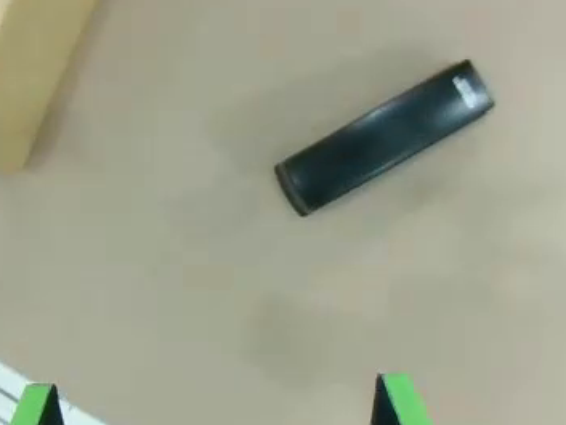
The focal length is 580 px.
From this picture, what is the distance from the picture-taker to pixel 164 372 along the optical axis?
332mm

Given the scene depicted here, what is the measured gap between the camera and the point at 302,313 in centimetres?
32.4

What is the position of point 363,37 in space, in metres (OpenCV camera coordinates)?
(0.046, -0.097, 0.314)

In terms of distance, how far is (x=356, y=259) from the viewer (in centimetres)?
32.1

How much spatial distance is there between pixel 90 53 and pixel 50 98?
1.45 inches

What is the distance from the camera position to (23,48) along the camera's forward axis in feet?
0.90

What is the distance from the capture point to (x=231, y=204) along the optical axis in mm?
324

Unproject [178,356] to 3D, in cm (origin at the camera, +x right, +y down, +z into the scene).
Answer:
(-6.0, 8.5, 33.1)

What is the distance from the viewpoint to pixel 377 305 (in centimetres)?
32.1

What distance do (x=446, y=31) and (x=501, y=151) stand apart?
0.07 m

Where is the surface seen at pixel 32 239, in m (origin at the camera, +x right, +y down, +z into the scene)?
(-0.153, 0.017, 0.335)

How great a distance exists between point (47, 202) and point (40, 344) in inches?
3.55

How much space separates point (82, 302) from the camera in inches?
13.15

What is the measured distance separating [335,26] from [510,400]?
239 millimetres

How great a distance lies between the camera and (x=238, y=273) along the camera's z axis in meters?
0.33

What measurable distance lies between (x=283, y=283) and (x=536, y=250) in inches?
5.79

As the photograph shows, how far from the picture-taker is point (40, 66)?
0.30 meters

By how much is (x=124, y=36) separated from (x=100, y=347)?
18.8cm
